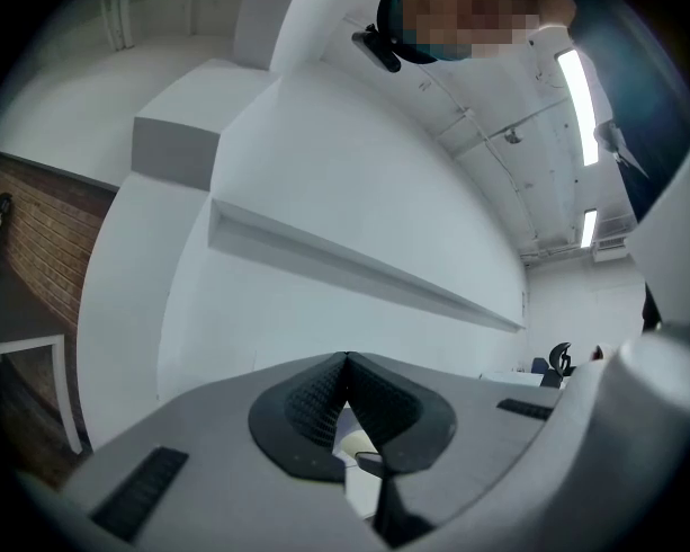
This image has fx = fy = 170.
Which of the two, pixel (477, 153) or the white wall seen at (324, 166), is further from the camera?
Pixel (477, 153) lies farther out.

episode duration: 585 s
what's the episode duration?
585 s

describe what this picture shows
A fisheye view over a grey gripper with black textured fingers, looking into a white-walled room with ceiling lights, some brick at the left and a partly visible person with a blurred face at the top.

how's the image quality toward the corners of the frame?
The corners are dark and vignetted, with strong fisheye distortion.

How much distance separates the camera from pixel (322, 151)?
Maybe 71 centimeters.

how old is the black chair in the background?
Can't tell the chair's age from a photo.

